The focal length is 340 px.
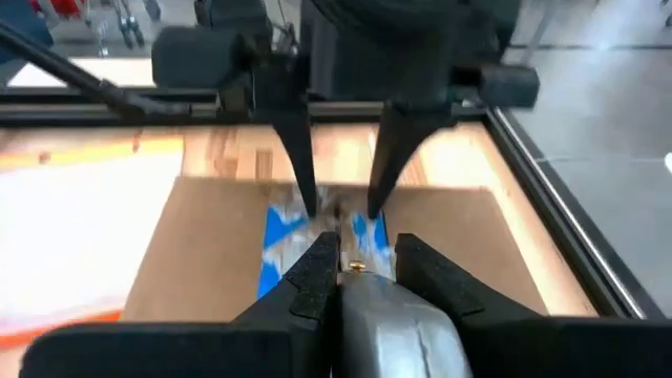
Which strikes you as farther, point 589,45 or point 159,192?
point 589,45

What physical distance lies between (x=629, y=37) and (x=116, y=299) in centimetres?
403.1

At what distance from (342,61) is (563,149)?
2.183 meters

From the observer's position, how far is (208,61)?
153 millimetres

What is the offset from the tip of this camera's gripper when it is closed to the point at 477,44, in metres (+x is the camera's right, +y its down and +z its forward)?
(0.059, -0.088, 0.054)

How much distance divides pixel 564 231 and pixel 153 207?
18.04 inches

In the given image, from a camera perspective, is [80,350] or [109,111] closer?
[80,350]

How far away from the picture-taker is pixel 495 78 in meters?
0.162

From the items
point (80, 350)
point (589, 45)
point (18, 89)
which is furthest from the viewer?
point (589, 45)

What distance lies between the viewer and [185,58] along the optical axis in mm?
152

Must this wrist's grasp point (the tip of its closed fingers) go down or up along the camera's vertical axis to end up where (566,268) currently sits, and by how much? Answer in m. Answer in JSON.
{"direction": "down", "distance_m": 0.066}

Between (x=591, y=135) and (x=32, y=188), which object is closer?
(x=32, y=188)

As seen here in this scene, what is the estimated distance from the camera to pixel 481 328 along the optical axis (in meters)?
0.054

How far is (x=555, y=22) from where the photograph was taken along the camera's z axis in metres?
3.026

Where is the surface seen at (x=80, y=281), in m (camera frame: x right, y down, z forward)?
(-0.236, 0.086, 0.317)

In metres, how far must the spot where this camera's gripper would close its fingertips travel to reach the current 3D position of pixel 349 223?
0.103

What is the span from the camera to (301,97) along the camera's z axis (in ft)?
0.562

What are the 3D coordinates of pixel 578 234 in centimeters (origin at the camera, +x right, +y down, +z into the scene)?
(26.9, 5.0, 37.2)

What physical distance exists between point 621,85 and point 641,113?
0.344 m

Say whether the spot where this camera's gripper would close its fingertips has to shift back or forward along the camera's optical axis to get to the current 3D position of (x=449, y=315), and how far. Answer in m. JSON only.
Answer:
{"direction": "back", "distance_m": 0.046}

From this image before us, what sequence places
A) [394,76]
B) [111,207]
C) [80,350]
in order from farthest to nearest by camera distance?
1. [111,207]
2. [394,76]
3. [80,350]

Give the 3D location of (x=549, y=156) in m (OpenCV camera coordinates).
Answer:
(1.163, -0.175, 1.821)

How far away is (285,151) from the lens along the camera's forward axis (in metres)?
0.457

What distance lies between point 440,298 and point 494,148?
1.560 ft

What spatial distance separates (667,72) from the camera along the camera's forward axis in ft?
8.267

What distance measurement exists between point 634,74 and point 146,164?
3.300 m

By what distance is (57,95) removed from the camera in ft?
1.580
